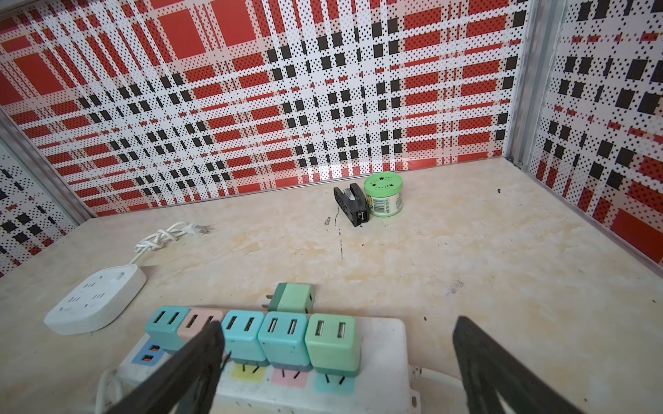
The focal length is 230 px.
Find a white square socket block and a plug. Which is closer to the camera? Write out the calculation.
White square socket block: pixel (100, 298), depth: about 34.2 cm
Plug: pixel (332, 338), depth: about 18.0 cm
Depths: 18.0 < 34.2
Answer: plug
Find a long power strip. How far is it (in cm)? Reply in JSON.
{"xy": [268, 388], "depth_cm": 20.3}
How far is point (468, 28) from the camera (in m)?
0.442
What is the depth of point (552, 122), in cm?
44.6
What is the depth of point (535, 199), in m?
0.376
